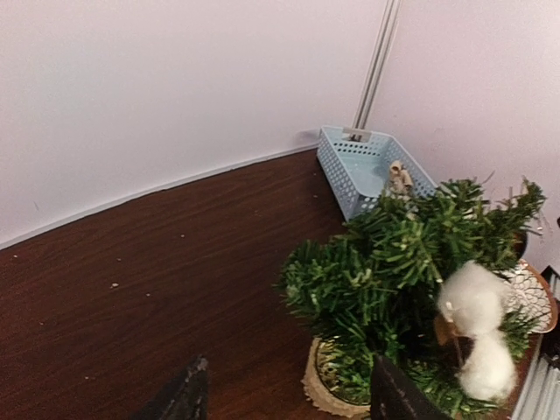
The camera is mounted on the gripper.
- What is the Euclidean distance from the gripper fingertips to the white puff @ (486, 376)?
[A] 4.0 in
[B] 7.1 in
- A
